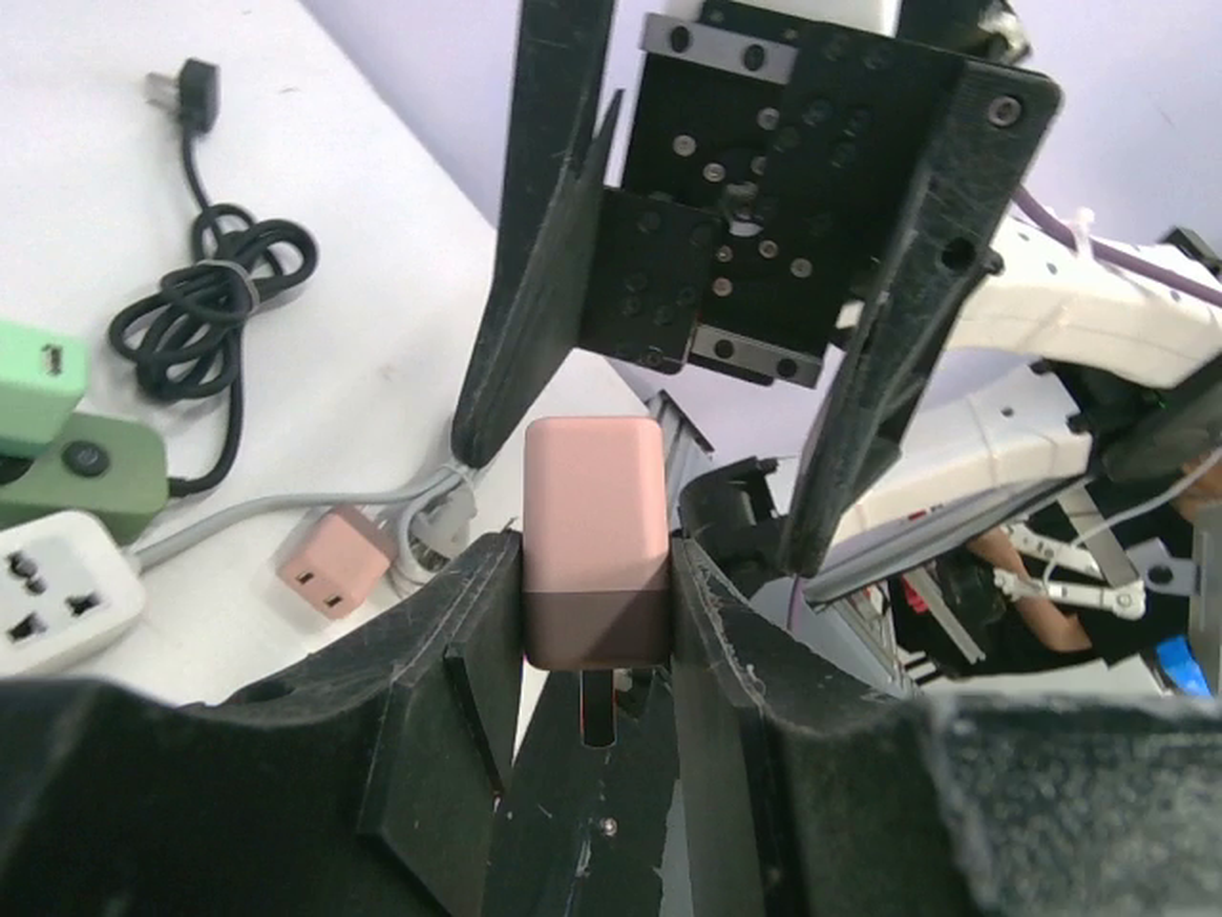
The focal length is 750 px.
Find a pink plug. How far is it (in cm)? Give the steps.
Location: (594, 545)
Edge pixels: (597, 417), (597, 669)
Size in the image = 669 - 417 = 252 px
Real size ≈ 4.5 cm
Depth = focal length * real size / size in the image = 750 * 4.5 / 252 = 13.4 cm
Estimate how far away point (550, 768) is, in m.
0.437
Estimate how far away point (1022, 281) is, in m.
0.321
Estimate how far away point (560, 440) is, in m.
0.136
